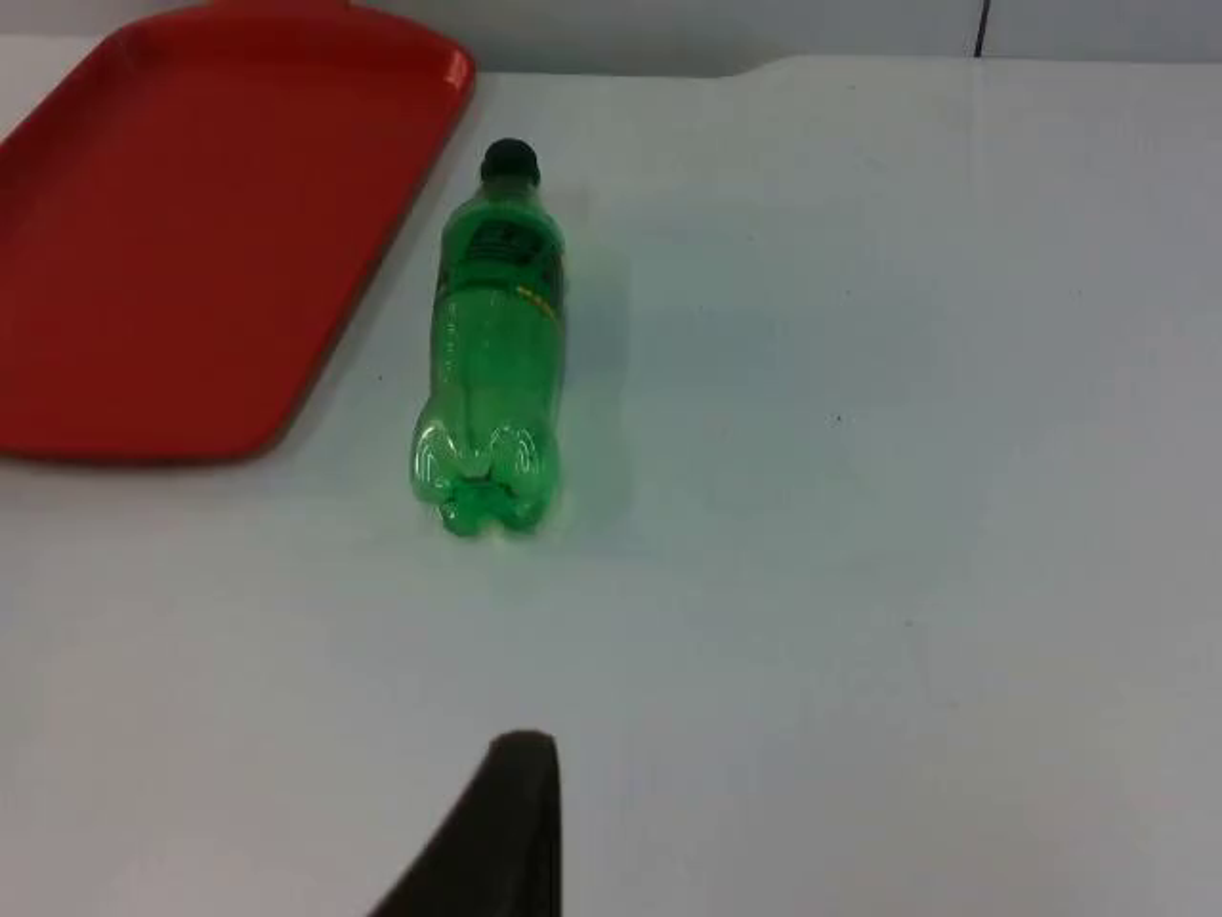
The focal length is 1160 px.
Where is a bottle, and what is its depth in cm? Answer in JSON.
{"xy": [485, 463], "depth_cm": 46.0}
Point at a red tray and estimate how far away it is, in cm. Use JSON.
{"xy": [210, 186], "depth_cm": 67.3}
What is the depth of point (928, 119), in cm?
67.7
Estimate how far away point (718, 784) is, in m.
0.417
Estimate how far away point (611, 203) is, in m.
0.645
